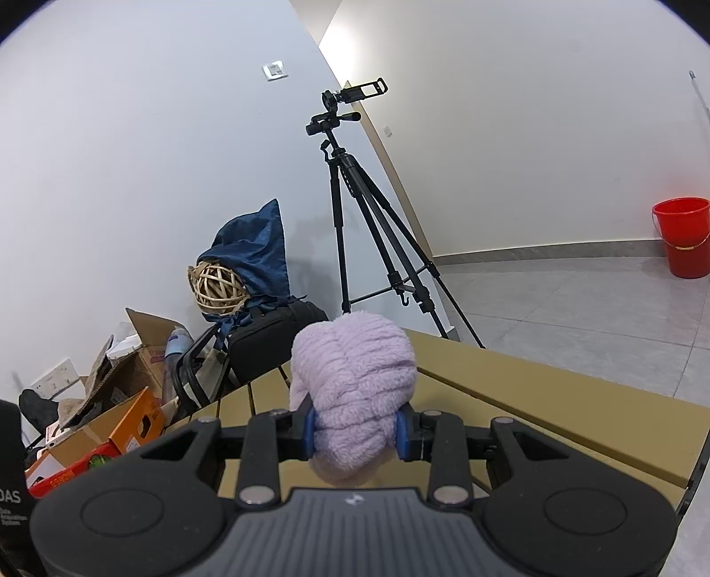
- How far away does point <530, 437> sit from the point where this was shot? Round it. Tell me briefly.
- The camera sees point <530, 437> at a depth of 8 centimeters.
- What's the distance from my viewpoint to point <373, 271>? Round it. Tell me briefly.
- Point <373, 271> is at a depth of 123 centimeters.
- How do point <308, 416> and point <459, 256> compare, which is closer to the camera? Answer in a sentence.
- Comparing how far point <308, 416> and point <459, 256> are from the camera, the nearer is point <308, 416>.
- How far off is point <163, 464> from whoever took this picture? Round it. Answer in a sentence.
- From the look of it, point <163, 464> is 6 centimeters from the camera.
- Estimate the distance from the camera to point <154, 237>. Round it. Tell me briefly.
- The camera is separated from point <154, 237> by 96 centimeters.
